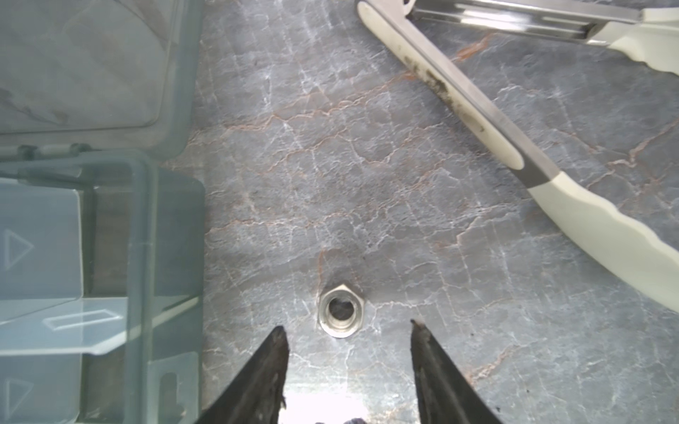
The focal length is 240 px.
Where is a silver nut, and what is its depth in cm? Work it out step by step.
Position in the image: (340, 302)
Endpoints: (318, 309), (362, 312)
Size in pixels = √((362 - 318)² + (312 - 309)²) = 44 px
Real size ≈ 2.5 cm
Depth = focal length × real size / size in pixels = 240 × 2.5 / 44 = 13.6 cm
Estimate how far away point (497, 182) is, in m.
0.136
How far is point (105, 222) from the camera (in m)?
0.140
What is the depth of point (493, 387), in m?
0.129
